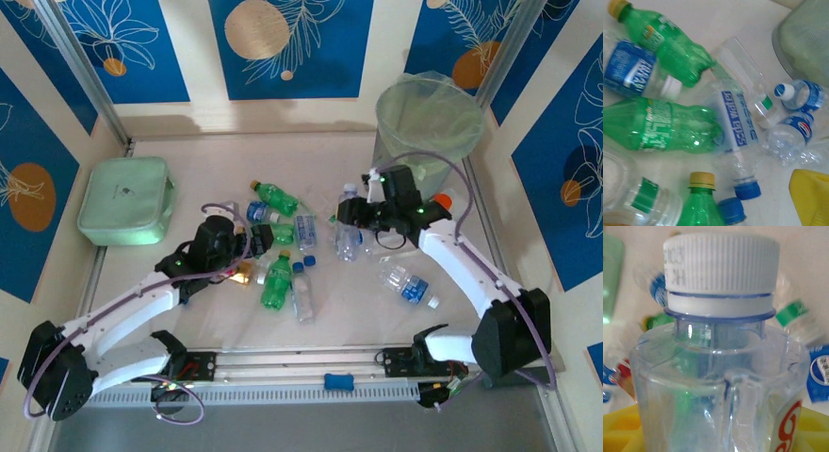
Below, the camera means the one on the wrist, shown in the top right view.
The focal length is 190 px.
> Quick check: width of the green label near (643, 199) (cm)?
1.8
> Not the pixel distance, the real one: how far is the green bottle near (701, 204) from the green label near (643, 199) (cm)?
6.6
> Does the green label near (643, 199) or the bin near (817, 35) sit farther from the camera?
bin
